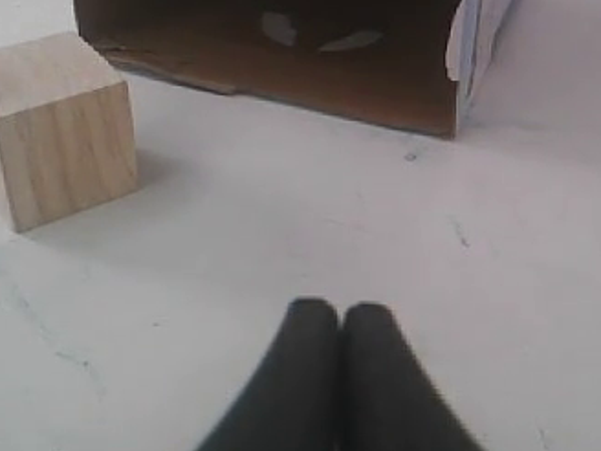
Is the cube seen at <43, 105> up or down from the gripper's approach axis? To aim directly at the cube seen at <43, 105>, the end effector must shift, in its own frame, down.
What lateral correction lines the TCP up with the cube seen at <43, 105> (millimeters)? For the cube seen at <43, 105>: 121 mm to the left.
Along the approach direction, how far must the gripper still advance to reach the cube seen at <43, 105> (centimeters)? I'd say 26.1 cm.
